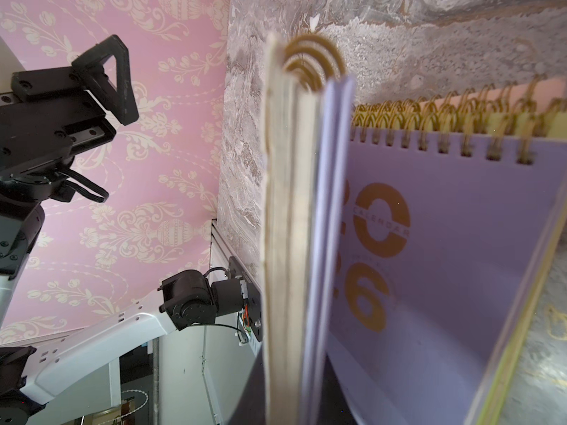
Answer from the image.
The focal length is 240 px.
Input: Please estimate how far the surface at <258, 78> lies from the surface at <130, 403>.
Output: Approximately 123.1 cm.
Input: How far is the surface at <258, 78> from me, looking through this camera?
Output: 43.4 cm.
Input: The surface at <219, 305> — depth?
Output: The surface at <219, 305> sits about 45.4 cm away.
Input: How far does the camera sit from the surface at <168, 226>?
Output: 70.3 cm, roughly.
